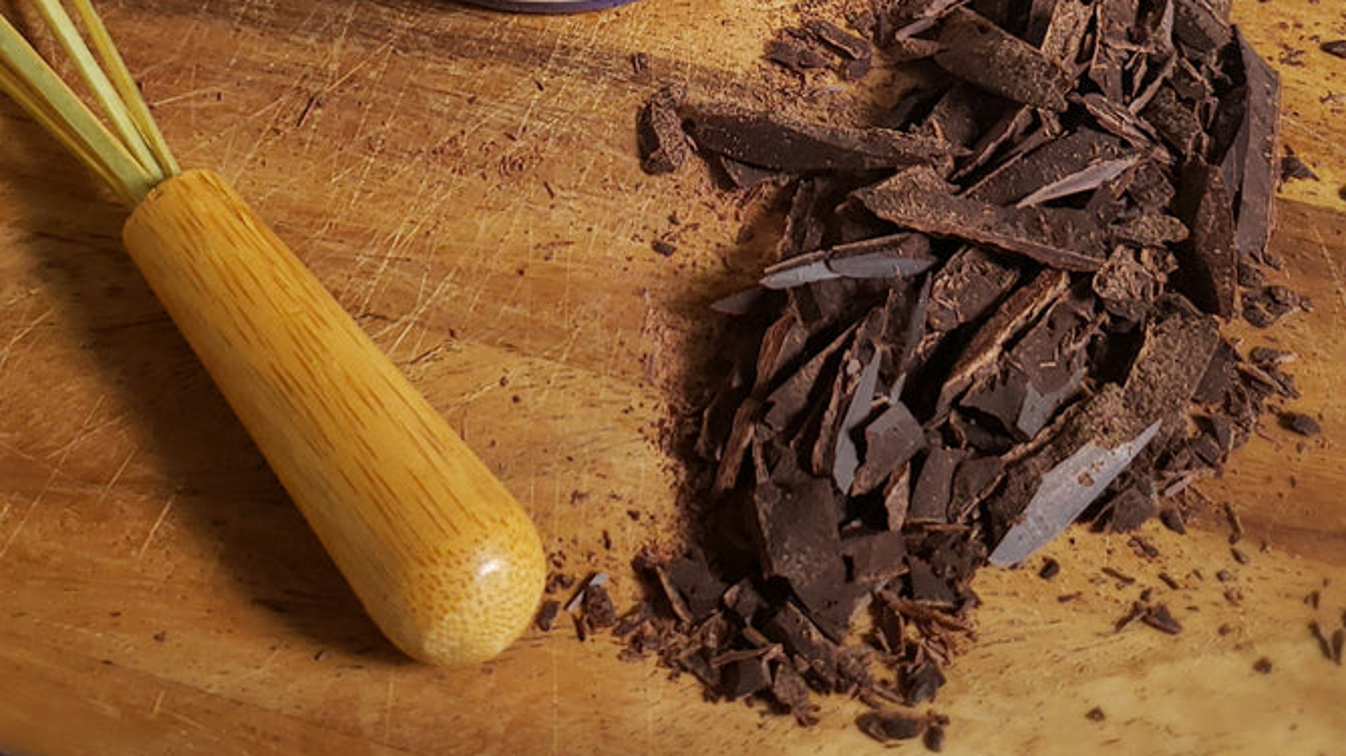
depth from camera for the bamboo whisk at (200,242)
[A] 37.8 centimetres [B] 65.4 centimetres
A
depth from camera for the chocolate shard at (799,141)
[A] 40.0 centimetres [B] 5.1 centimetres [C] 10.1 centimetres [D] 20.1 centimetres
A
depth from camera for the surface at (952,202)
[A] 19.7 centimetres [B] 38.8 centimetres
B
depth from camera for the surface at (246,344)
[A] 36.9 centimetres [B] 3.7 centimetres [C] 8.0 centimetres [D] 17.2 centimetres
A
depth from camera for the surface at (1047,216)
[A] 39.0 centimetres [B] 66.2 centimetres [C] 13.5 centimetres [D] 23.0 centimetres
A
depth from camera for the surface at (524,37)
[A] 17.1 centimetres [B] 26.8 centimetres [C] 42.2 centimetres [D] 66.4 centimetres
C
